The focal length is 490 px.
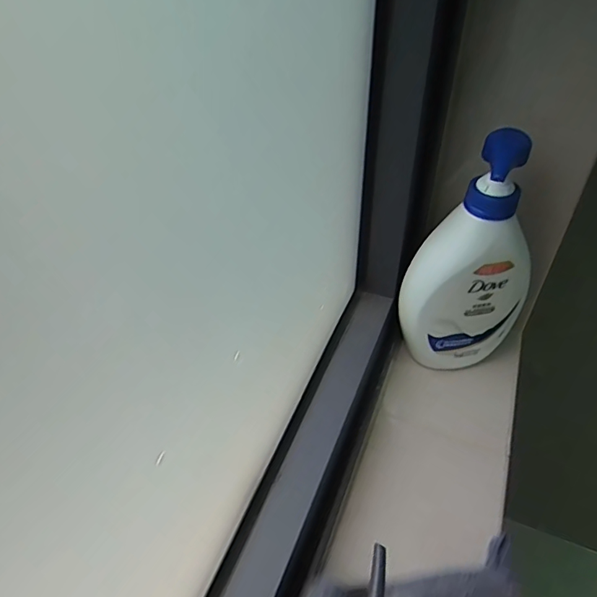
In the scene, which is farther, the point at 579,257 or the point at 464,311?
the point at 579,257

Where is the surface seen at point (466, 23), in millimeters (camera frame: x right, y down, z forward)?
(107, -176, 311)

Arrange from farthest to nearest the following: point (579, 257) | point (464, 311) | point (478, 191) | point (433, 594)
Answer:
point (579, 257) → point (464, 311) → point (478, 191) → point (433, 594)

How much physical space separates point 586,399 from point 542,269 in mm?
167

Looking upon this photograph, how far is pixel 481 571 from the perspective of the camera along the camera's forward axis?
0.309 metres

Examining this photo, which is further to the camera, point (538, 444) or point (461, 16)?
point (538, 444)

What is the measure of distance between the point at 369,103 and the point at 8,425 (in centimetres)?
51.0

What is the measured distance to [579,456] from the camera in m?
0.549

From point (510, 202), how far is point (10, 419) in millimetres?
551

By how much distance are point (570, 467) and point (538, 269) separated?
10.22 inches

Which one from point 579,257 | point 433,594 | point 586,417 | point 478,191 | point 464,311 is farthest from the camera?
point 586,417

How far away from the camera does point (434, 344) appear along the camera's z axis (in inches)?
16.11

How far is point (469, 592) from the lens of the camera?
11.80 inches

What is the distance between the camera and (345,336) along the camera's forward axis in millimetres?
408

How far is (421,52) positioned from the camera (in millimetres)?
289

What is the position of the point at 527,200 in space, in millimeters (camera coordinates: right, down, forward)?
(184, -79, 390)

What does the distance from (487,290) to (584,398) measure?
24.3 centimetres

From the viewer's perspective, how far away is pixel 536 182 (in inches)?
14.36

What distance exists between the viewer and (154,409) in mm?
559

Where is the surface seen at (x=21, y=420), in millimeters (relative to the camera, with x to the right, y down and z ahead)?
(-311, 137, 547)

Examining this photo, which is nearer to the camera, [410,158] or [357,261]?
[410,158]

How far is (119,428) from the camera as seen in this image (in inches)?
21.98

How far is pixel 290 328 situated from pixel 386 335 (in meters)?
0.100
